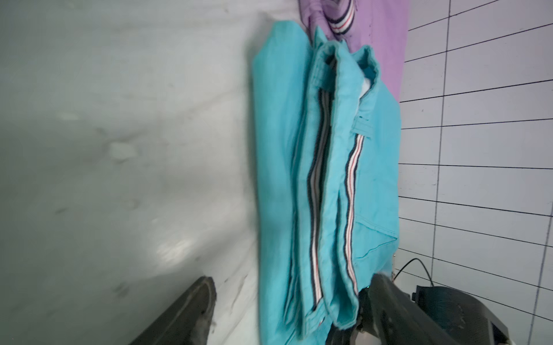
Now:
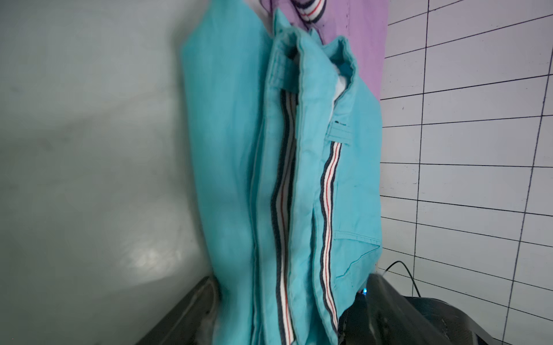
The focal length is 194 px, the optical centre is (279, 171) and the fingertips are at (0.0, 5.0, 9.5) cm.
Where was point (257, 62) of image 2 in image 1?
[302, 67]
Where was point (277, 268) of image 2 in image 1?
[311, 232]
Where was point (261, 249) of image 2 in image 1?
[300, 213]
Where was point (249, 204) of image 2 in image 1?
[291, 177]
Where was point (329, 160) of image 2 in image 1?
[353, 150]
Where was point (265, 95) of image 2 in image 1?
[308, 92]
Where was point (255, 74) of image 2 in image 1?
[301, 76]
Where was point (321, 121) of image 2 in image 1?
[349, 114]
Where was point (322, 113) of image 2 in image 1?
[351, 107]
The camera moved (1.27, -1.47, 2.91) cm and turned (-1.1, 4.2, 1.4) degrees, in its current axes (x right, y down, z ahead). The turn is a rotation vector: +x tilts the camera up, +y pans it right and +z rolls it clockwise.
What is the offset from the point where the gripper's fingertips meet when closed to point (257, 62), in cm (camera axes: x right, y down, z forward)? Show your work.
Match in image 1: (302, 67)
Lens distortion: small
Corrected for the turn = (302, 67) rotated by (1.1, -4.2, -1.4) degrees = (285, 62)
Disparity in x = 285 - 257 = 28 px
Pixels from centre = 285 - 279 = 6 px
Depth = (focal length * move right - pixels from centre * move ahead) / disparity = (194 * 1.27 - 6 * 2.91) / 28 = (246.38 - 17.46) / 28 = 228.92 / 28 = 8.2 cm
Right of the camera ~ -0.9 cm
Down from the camera ~ -4.3 cm
Offset = (right, down, depth) - fingertips = (-0.9, -4.3, 8.2) - (0.0, 5.0, 9.5) = (-0.9, -9.3, -1.3) cm
Is that point where the fingertips would close? no
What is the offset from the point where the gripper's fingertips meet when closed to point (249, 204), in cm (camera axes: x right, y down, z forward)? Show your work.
Match in image 1: (291, 177)
Lens distortion: small
Corrected for the turn = (291, 177) rotated by (1.1, -4.2, -1.4) degrees = (277, 173)
Disparity in y = 173 - 204 = -31 px
Pixels from centre = 173 - 171 = 2 px
Depth = (focal length * move down - pixels from centre * move ahead) / disparity = (194 * (-1.47) - 2 * 2.91) / (-31) = (-285.18 - 5.82) / (-31) = -291 / (-31) = 9.4 cm
Right of the camera = (x - centre x) * depth / focal length = (249 - 279) * 9.4 / 194 = -1.5 cm
Down from the camera = (y - centre y) * depth / focal length = (204 - 171) * 9.4 / 194 = 1.6 cm
Offset = (right, down, depth) - fingertips = (-1.5, 1.6, 9.4) - (0.0, 5.0, 9.5) = (-1.5, -3.4, -0.1) cm
Is that point where the fingertips would close? no
